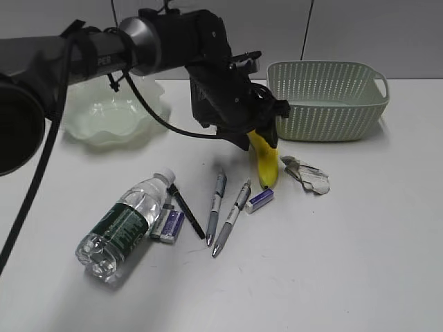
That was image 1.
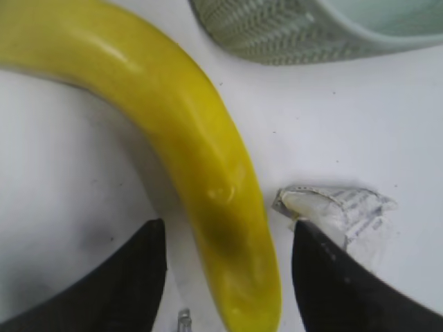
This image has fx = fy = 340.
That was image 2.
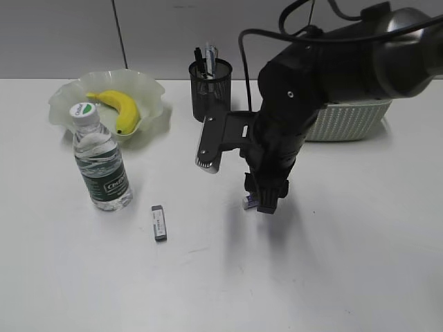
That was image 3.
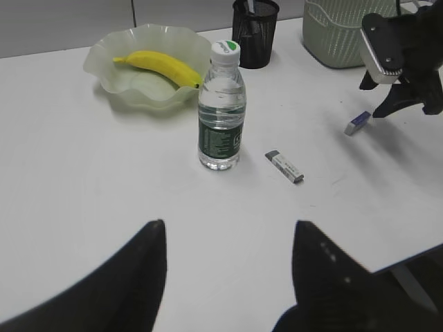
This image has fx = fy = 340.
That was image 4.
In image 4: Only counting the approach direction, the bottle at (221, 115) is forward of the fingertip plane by 11.4 in.
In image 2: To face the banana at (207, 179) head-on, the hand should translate 0.3 in to the left and 0.8 in up.
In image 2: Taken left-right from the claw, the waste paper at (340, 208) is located 1.9 in to the right.
